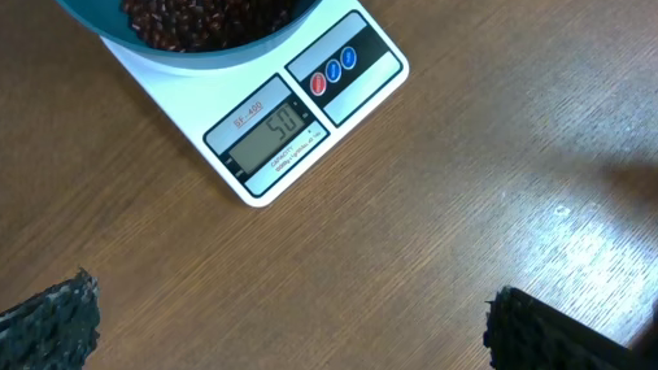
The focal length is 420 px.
Q1. Forward distance along the gripper's pointing direction, fingertips to the scale at x=264, y=118?
A1. 197 millimeters in the pointing direction.

Q2. How far to the left or right of where the gripper is pointing is the scale at x=264, y=118?
A2. Close to 24 millimeters to the left.

